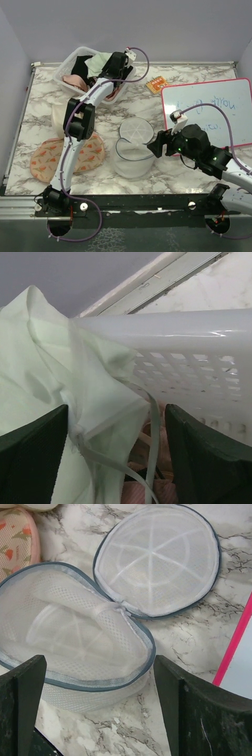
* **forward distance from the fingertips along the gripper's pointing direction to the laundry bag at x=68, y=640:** 0.085 m
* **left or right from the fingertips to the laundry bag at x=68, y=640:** left
